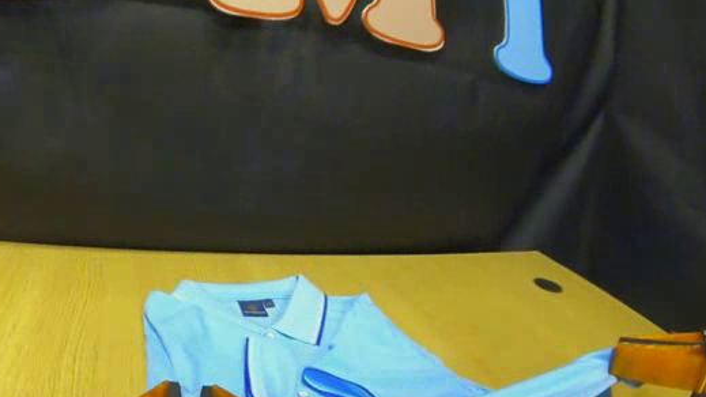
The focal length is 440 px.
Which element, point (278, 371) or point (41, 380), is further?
point (278, 371)

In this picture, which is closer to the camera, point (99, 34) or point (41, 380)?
point (41, 380)

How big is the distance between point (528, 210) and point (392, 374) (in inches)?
20.26

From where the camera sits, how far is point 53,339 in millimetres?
272

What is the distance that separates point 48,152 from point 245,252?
278 millimetres

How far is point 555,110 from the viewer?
0.73 m

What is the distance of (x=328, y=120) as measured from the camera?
0.52m

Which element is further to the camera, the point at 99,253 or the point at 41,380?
the point at 99,253

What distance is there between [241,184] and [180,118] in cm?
11.4

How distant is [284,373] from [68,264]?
27.4 cm

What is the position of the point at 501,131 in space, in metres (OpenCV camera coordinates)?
(0.247, -0.119, 0.672)

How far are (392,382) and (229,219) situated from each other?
29.2cm

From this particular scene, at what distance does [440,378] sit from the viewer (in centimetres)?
35.2

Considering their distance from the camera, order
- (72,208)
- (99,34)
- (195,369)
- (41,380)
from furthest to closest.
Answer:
(72,208), (99,34), (195,369), (41,380)

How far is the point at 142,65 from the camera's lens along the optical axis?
39.4 cm

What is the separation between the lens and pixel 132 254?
0.45 m

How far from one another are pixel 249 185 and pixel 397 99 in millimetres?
232

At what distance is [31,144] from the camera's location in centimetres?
36.1

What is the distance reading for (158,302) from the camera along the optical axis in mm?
355

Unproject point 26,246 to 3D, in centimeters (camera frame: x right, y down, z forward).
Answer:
(-36.8, 6.4, 39.2)

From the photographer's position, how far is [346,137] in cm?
54.1

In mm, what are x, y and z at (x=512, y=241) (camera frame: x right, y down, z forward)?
(299, 82, 764)

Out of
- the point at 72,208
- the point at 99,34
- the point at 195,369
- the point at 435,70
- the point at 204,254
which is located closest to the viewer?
the point at 195,369
